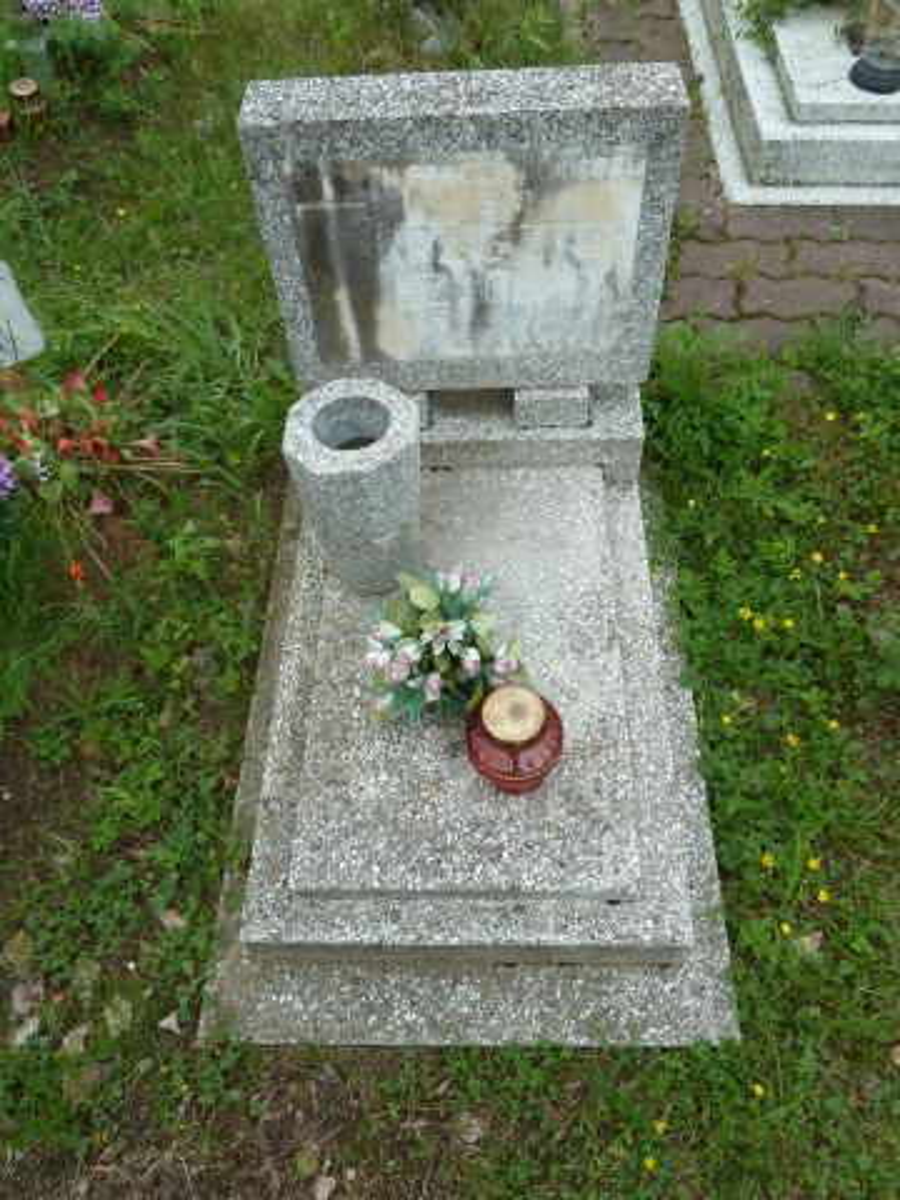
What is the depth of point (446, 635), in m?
1.048
